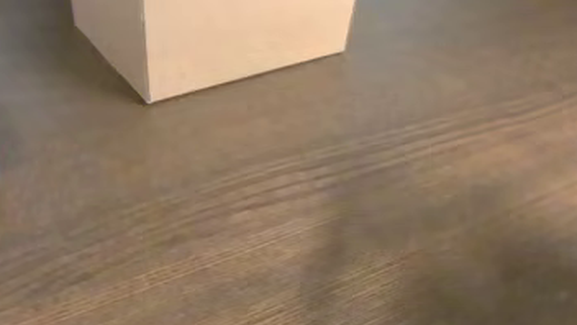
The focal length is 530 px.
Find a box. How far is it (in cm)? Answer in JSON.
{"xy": [207, 9], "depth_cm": 35.8}
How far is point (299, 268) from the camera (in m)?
0.297
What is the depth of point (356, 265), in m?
0.305
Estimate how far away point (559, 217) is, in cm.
36.1
